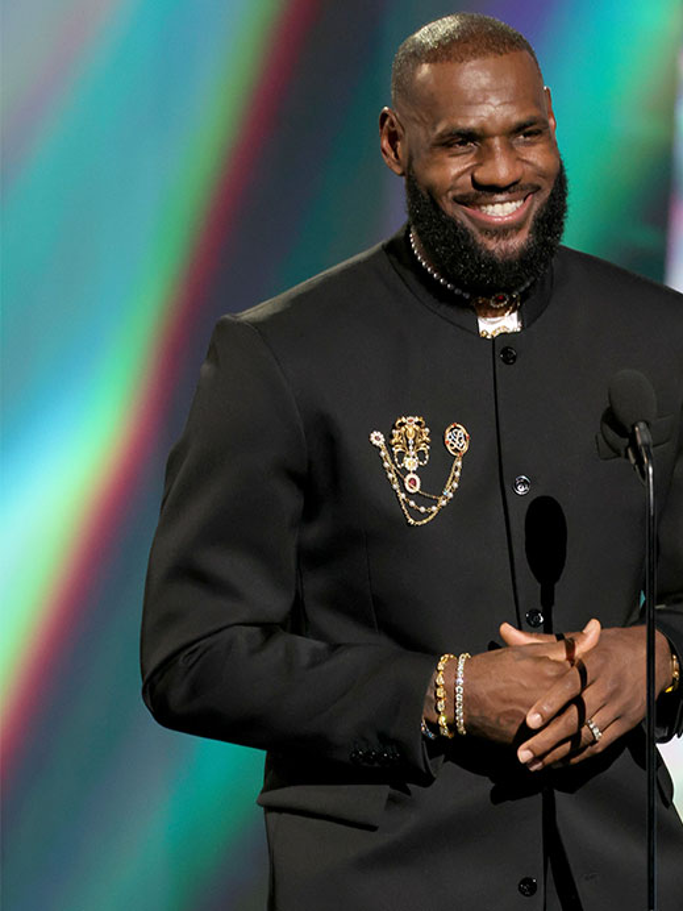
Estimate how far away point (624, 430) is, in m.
10.212
